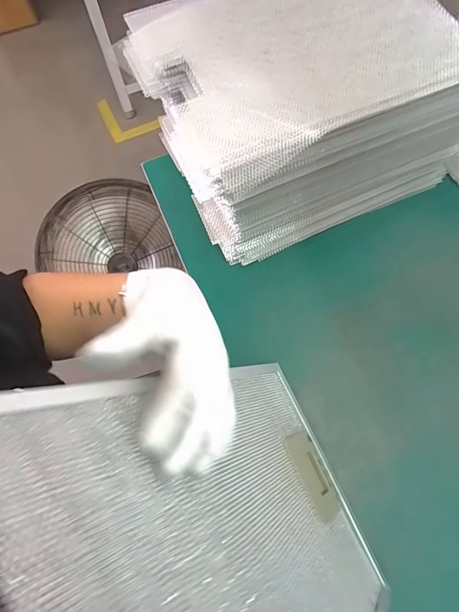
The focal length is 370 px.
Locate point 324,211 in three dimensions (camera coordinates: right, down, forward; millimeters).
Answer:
(129, -128, 502)

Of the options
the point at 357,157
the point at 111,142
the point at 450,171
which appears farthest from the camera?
the point at 111,142

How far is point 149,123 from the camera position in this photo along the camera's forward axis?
161.8 cm

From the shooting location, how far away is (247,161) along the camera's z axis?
0.367 m

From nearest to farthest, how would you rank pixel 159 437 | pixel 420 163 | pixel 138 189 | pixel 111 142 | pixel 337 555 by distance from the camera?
pixel 159 437 < pixel 337 555 < pixel 420 163 < pixel 138 189 < pixel 111 142

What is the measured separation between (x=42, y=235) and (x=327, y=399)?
83.0cm

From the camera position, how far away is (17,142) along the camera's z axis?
69.32 inches

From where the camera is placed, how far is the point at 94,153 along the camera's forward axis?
177.3 cm

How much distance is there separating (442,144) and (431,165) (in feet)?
0.135

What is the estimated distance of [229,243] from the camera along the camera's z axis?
19.06 inches

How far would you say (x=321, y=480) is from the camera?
0.392m

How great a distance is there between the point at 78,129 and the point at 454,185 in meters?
1.713

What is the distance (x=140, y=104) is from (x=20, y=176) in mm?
736

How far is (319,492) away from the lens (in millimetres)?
380

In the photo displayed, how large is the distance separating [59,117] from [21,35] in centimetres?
46.7

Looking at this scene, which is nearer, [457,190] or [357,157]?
[357,157]

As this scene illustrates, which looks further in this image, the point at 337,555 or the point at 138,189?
the point at 138,189

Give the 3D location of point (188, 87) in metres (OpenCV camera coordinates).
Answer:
(-0.048, -0.256, 0.436)

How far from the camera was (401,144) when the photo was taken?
1.451 ft

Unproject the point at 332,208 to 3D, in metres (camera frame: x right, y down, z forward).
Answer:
(0.141, -0.132, 0.504)

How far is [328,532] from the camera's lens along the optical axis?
35.0cm

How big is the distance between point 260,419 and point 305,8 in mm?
472
